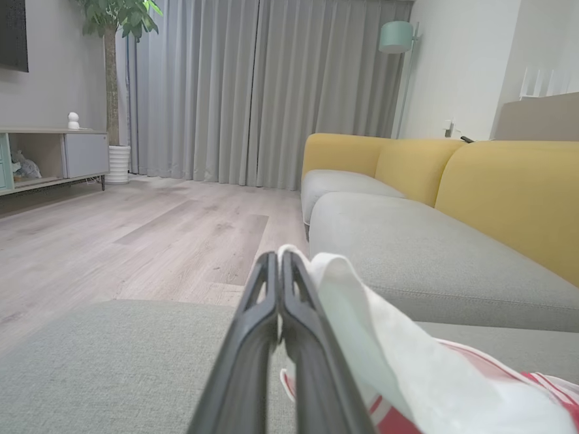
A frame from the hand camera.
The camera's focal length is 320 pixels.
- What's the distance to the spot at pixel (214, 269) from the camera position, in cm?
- Approx. 138.3 cm.
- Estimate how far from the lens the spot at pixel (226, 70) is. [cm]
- Approx. 351.4 cm.
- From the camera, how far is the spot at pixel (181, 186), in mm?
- Approx. 3309 mm.
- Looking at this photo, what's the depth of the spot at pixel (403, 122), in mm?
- Approx. 3214 mm.
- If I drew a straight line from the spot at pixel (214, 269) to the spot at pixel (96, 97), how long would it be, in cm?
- Approx. 258.7 cm.
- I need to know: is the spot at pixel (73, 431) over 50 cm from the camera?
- Nope.
